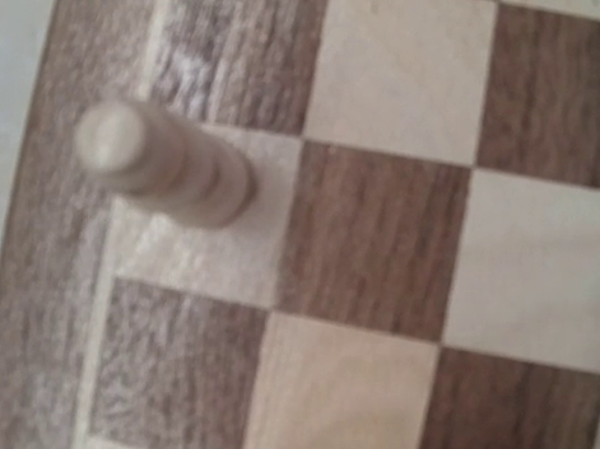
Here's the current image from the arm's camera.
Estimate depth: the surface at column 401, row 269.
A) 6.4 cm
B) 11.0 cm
B) 11.0 cm
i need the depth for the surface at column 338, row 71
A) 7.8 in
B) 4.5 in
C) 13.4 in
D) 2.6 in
B) 4.5 in
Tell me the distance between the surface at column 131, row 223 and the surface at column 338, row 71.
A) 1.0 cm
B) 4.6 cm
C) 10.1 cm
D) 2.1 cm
B) 4.6 cm
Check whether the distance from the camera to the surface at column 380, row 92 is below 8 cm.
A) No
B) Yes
A) No
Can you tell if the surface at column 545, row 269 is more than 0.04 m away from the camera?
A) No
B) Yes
B) Yes
